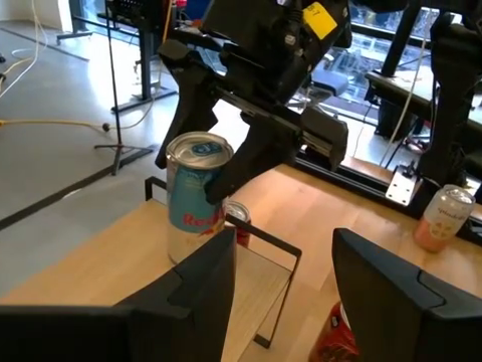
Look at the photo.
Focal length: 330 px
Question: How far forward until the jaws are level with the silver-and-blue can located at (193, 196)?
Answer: Approx. 14.1 centimetres.

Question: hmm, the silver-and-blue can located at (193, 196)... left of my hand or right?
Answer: Left.

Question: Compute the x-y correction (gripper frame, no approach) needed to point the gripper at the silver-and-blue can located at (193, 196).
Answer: Left 5.8 centimetres, then down 4.1 centimetres.

